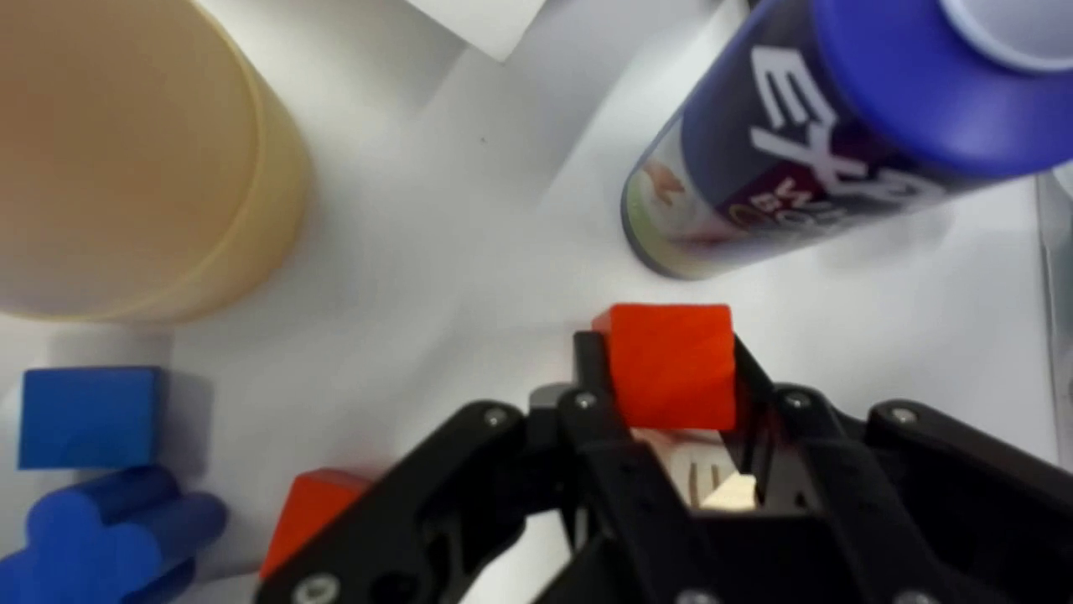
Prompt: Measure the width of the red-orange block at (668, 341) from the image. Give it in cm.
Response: 2.9 cm

